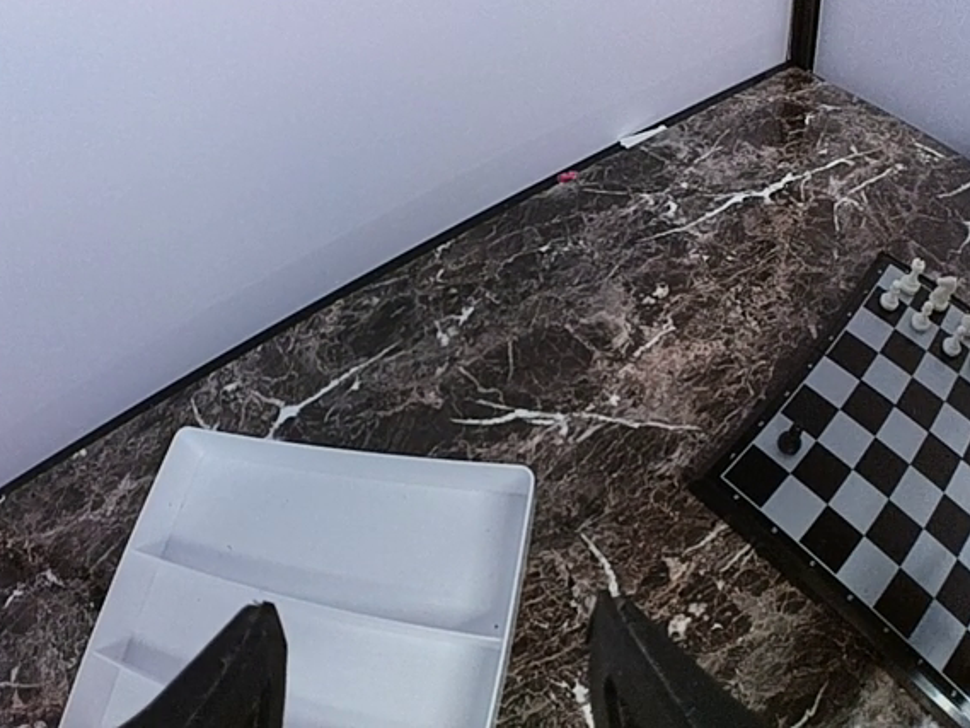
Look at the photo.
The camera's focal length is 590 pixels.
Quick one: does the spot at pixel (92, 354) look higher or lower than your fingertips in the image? higher
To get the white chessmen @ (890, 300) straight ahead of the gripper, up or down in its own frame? down
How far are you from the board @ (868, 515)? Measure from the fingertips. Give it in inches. 12.6 in
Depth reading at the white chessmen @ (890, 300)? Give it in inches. 13.8 in
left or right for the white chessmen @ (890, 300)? right
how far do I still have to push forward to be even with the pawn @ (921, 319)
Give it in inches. 9.6 in
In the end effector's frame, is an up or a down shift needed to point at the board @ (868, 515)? down
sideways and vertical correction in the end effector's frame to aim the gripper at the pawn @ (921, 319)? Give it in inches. 14.7 in to the right / 1.8 in down
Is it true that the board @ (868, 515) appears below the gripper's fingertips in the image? no
